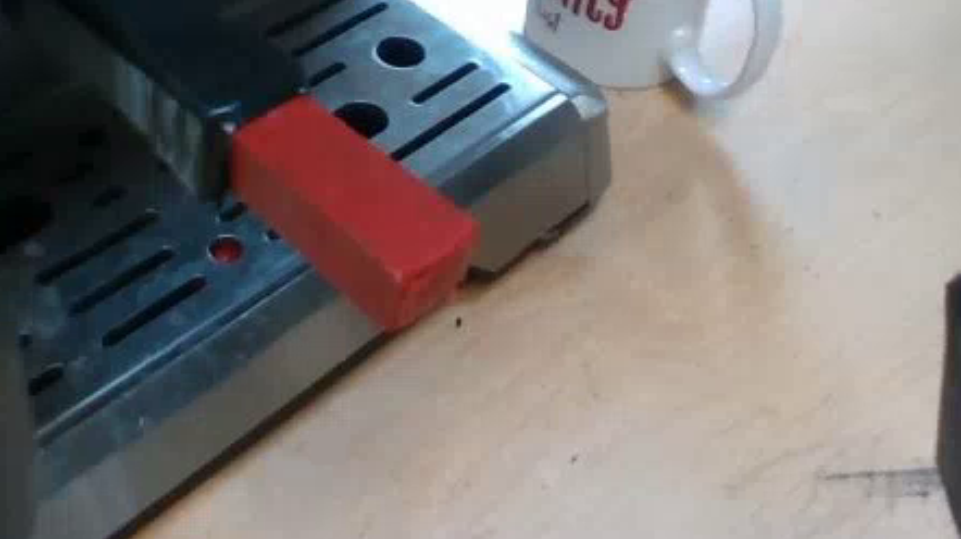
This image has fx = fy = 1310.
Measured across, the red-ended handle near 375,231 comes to 0.02 m.
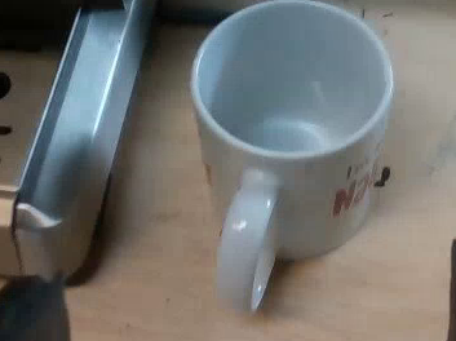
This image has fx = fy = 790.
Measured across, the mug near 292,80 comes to 0.07 m.
